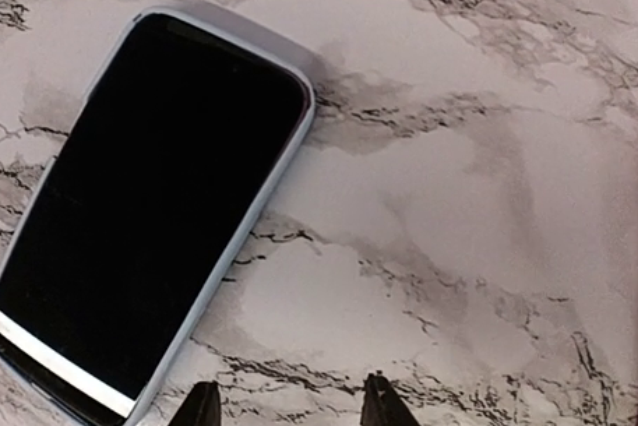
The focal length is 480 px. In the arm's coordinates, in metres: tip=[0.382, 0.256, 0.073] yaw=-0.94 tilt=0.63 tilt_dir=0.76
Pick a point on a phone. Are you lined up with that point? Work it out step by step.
Phone: pixel (193, 122)
Spot straight below the gripper: (307, 344)
Error right in the image ~ -0.036 m
Error up in the image ~ 0.075 m
Image right, in the arm's axes = (cos(yaw), sin(yaw)) = (cos(-0.94), sin(-0.94)) = (0.590, -0.808)
Image up, in the arm's axes = (-sin(yaw), cos(yaw)) = (0.808, 0.590)
Move = error right * image right + error up * image up = -0.036 * (0.590, -0.808) + 0.075 * (0.808, 0.590) = (0.039, 0.073) m
Goal = tip + move = (0.382, 0.256) + (0.039, 0.073) = (0.421, 0.329) m
Length of the move = sqrt(0.039**2 + 0.073**2) = 0.083 m
Lined up (within 0.02 m)? 0.083 >= 0.02, so no
